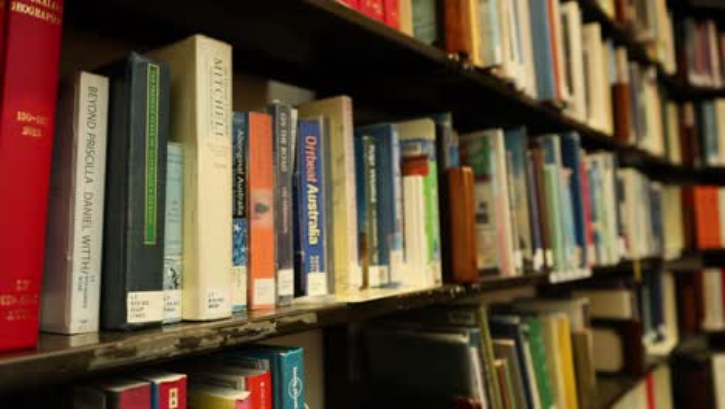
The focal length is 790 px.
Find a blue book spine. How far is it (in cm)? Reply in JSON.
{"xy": [284, 199], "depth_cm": 76.6}
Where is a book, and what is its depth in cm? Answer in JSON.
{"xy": [203, 169], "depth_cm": 68.2}
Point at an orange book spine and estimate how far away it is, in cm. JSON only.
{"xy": [261, 213], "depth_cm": 73.7}
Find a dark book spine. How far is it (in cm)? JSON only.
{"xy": [137, 195], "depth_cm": 63.5}
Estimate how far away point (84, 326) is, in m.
0.624
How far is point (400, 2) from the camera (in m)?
0.902
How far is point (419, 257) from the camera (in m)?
0.920
